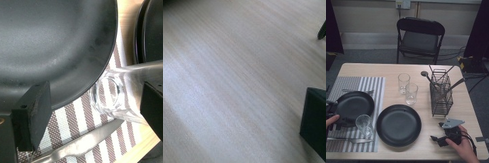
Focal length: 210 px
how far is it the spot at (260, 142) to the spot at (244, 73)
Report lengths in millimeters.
39 mm

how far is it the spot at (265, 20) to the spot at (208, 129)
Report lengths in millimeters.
82 mm

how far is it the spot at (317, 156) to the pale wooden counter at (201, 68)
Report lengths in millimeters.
72 mm

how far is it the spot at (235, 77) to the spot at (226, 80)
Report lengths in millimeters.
5 mm

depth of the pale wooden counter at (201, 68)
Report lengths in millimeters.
117 mm

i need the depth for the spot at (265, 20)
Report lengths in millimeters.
143 mm

